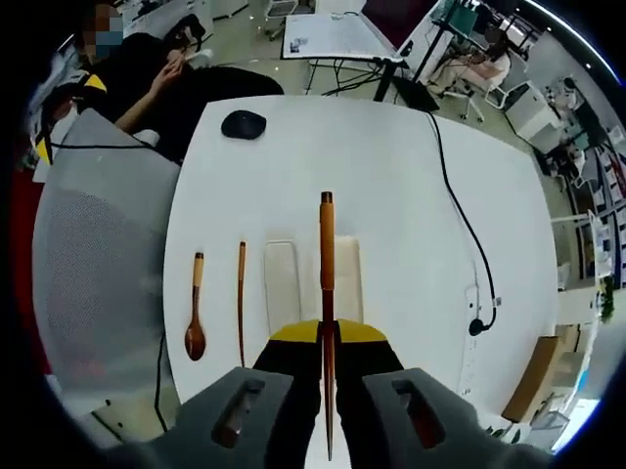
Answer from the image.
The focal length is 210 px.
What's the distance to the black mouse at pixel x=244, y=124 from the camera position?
That's 35.3 cm.

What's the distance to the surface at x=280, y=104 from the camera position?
That's 40.5 cm.

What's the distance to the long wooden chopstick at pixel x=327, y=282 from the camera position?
That's 12.3 cm.

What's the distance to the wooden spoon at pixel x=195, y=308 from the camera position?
That's 27.4 cm.

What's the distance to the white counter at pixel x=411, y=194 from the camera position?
That's 37.2 cm.

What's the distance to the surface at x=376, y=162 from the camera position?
That's 38.3 cm.

